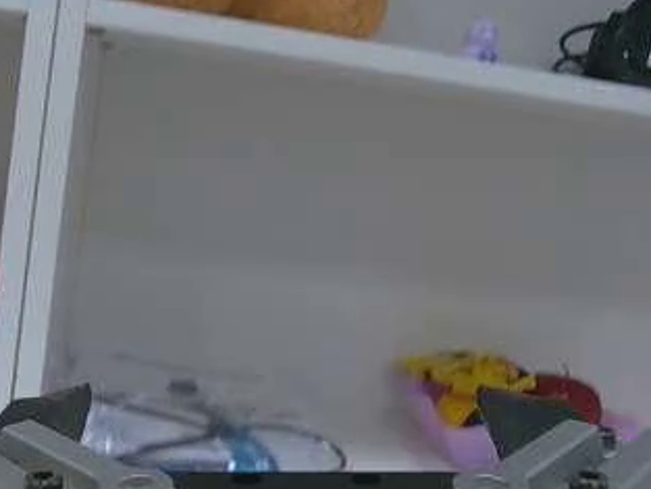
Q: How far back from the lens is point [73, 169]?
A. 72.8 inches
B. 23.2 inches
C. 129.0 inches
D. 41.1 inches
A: B. 23.2 inches
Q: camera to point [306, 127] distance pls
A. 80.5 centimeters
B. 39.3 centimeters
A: A. 80.5 centimeters
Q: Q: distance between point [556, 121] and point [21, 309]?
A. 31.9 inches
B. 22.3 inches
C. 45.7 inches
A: B. 22.3 inches
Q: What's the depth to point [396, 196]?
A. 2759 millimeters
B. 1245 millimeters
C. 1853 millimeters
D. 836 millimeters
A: D. 836 millimeters
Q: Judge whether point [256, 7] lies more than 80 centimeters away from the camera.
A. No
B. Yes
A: A. No
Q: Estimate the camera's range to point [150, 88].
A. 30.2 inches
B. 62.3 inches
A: A. 30.2 inches
